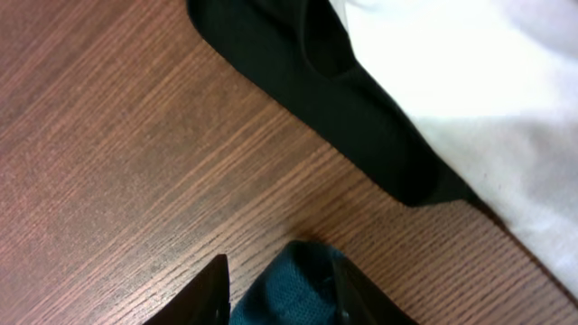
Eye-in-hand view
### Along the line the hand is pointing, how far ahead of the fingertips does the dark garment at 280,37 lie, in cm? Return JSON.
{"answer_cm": 5.1}

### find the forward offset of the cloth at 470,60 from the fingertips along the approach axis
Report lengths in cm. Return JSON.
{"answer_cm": 1.9}

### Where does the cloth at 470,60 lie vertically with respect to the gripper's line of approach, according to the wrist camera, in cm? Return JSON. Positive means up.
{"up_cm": 6.3}

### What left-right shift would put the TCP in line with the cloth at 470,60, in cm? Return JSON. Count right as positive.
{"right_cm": 5.4}

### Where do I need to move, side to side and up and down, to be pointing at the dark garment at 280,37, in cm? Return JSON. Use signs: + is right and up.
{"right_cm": -0.2, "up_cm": 6.8}

